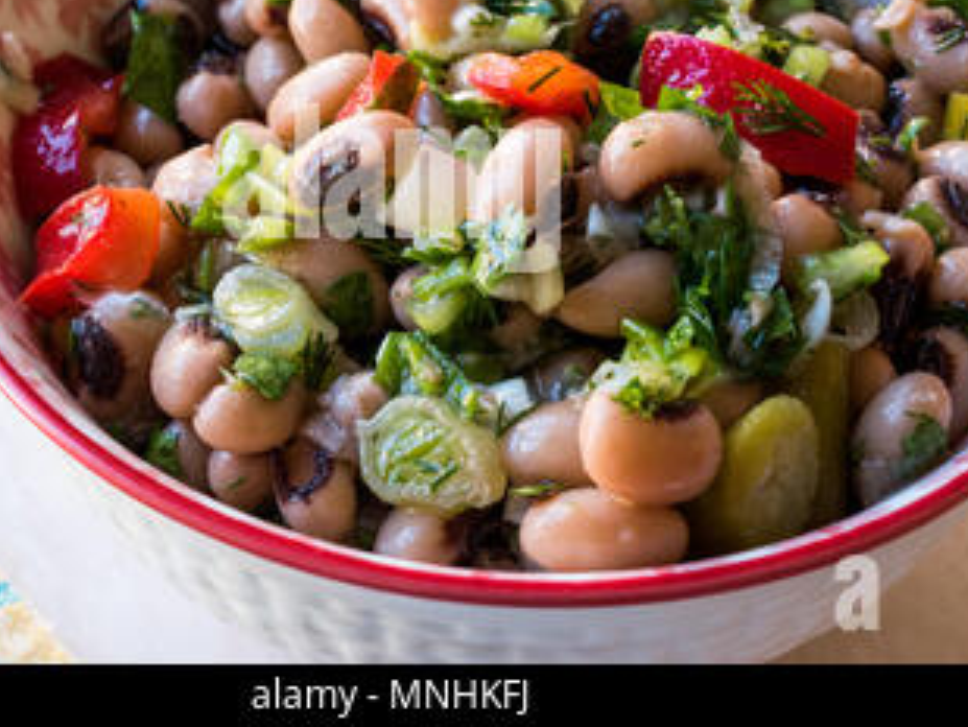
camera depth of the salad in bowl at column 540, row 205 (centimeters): 17.0
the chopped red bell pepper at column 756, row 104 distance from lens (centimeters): 18.3
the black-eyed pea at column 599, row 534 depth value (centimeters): 16.3
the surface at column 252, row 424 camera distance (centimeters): 17.4
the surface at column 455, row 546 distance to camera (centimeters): 17.0
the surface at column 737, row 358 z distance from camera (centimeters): 17.1
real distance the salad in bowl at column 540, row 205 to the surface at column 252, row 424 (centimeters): 2.9
